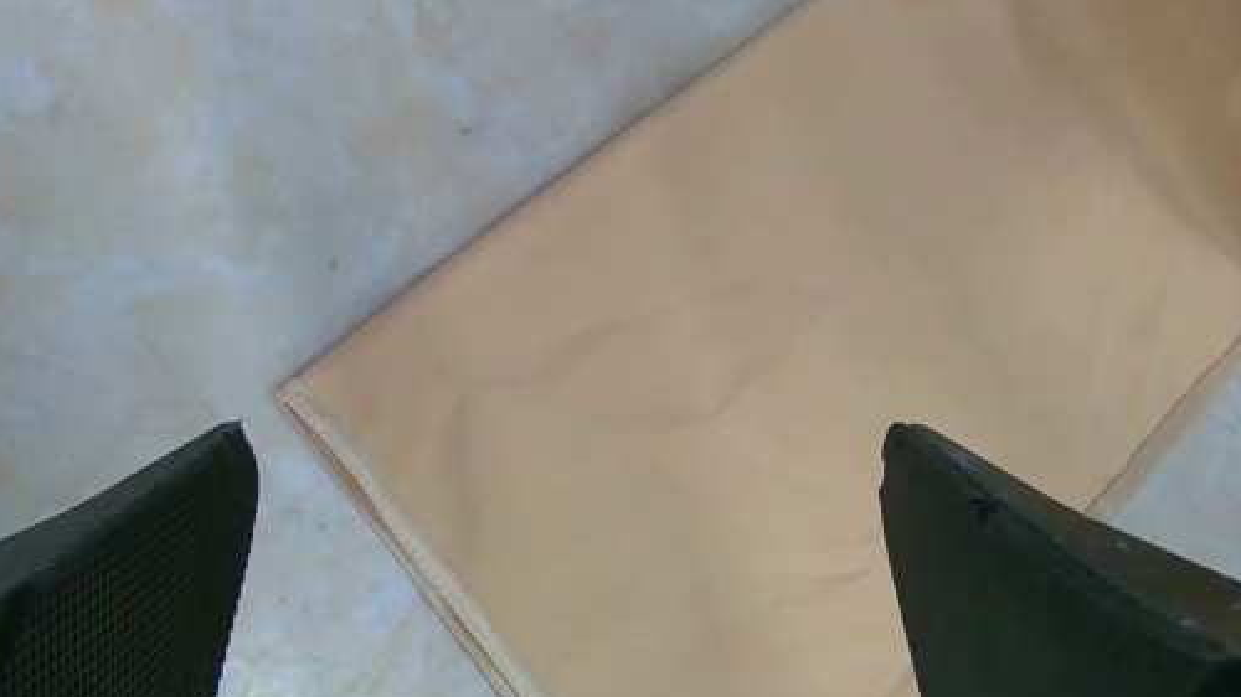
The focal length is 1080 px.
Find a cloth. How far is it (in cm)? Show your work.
Pixel: (971, 217)
Opposite edges: (784, 19), (1131, 482)
Size in the image = sqrt((1131 - 784)^2 + (482 - 19)^2) = 579 px
True size: about 23.5 cm
Depth = focal length * true size / size in the image = 1080 * 23.5 / 579 = 43.8 cm
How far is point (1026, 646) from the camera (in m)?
0.101
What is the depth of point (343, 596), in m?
0.322
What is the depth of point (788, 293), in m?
0.392
